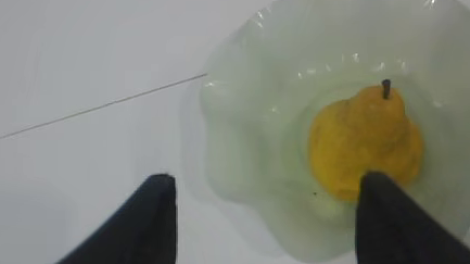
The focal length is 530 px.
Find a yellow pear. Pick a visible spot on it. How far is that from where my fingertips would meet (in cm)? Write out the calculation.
Where the fingertips would meet: at (265, 211), depth ≈ 12.0 cm
Yellow pear: at (361, 134), depth ≈ 32.4 cm
Ahead = object depth - fingertip depth = 32.4 - 12.0 = 20.4 cm
Right of the fingertips ≈ 6.3 cm
Down from the fingertips ≈ 0.7 cm
Straight-line distance = sqrt(ahead^2 + right^2 + down^2) = sqrt(20.4^2 + 6.3^2 + 0.7^2) = 21.4 cm
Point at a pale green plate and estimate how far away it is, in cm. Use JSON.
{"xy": [331, 39], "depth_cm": 43.6}
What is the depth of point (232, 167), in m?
0.36
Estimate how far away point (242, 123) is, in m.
0.40
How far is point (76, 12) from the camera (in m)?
0.55
